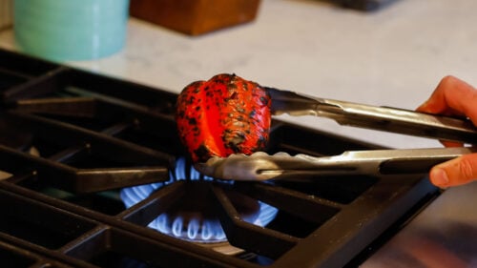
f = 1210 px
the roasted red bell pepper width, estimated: 8cm
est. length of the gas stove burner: 13cm
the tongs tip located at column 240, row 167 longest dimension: 7cm
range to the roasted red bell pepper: 102cm
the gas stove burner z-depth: 105cm
